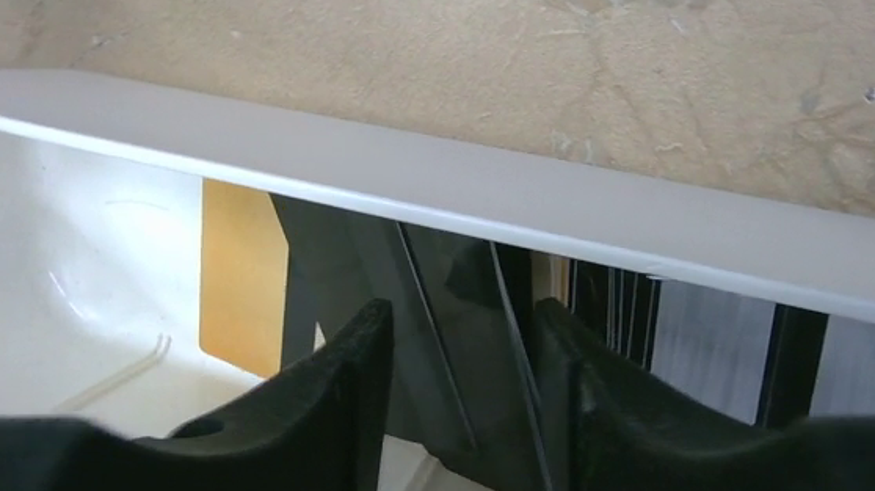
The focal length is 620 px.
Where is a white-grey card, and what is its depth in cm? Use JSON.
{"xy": [714, 333], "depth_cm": 16.8}
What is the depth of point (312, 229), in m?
0.186
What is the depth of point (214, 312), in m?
0.214
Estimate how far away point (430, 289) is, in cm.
17.6
